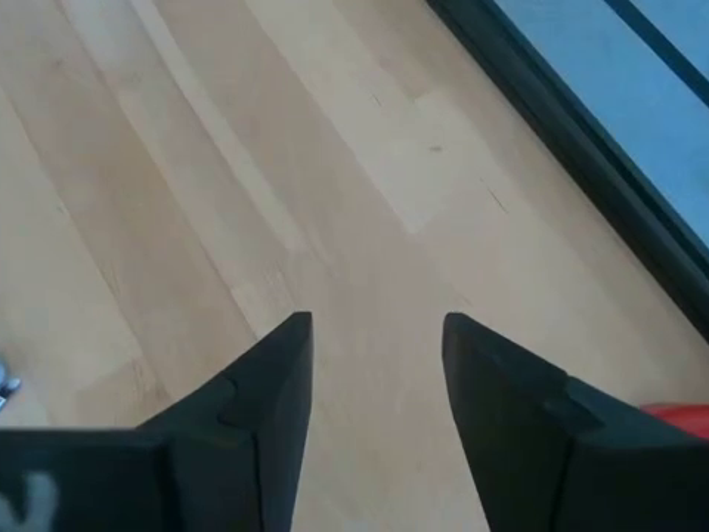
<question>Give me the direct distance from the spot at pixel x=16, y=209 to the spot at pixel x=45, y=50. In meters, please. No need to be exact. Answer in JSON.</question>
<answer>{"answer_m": 0.10}</answer>
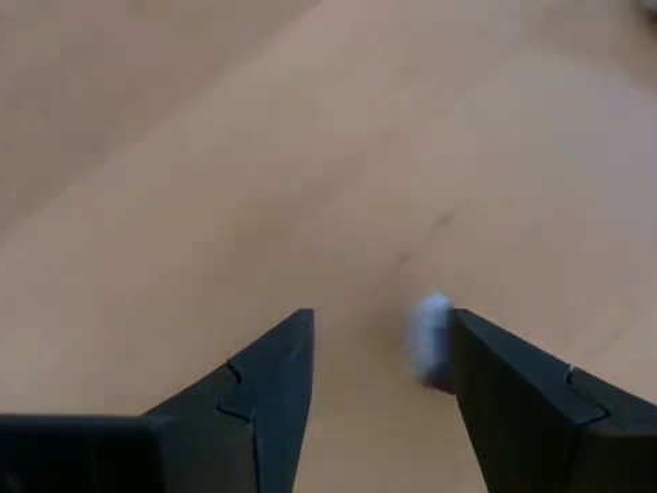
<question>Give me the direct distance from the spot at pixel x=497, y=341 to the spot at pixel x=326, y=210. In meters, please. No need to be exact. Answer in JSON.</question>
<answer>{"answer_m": 0.06}</answer>
